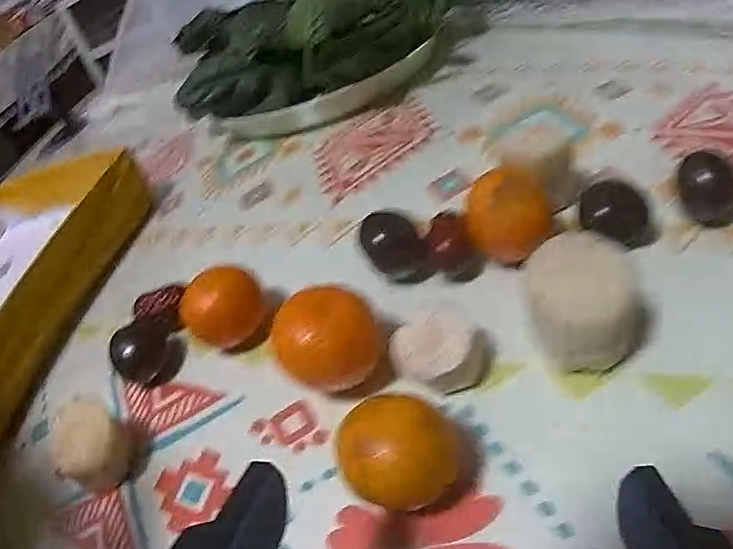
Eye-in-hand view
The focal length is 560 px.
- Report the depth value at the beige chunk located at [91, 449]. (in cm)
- About 17.2 cm.
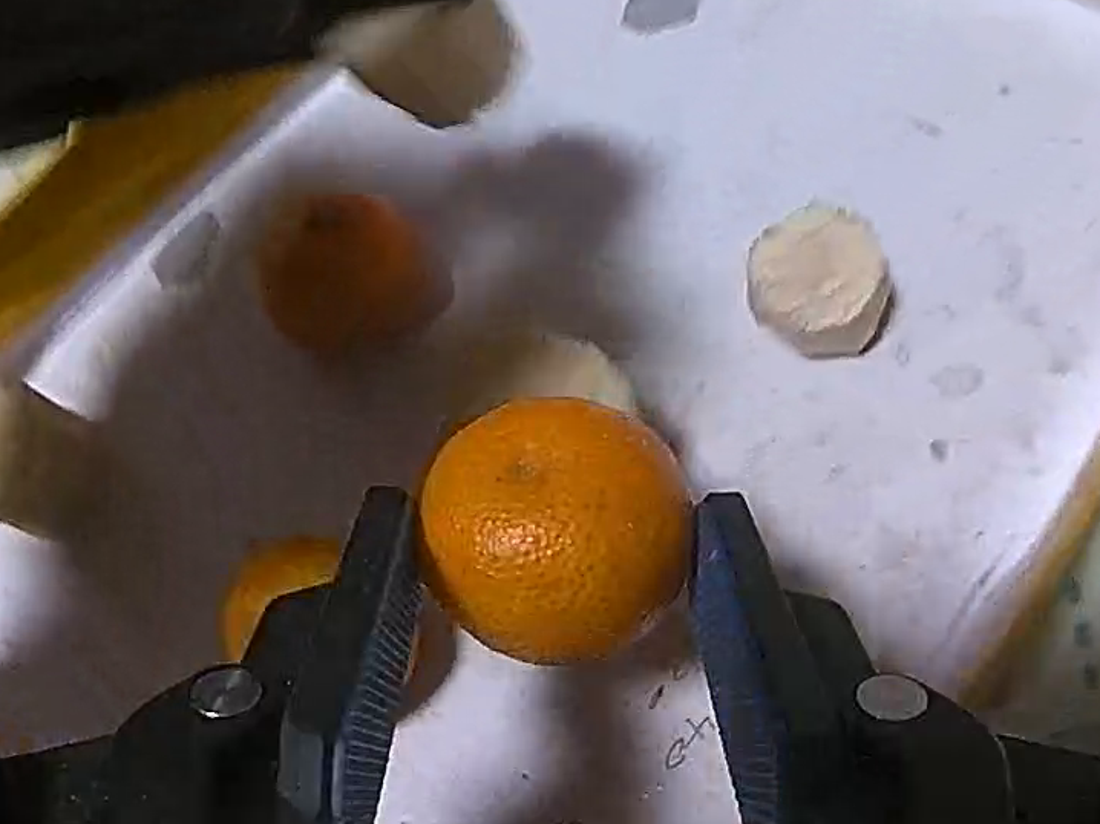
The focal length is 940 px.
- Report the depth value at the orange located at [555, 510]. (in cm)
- About 10.8 cm.
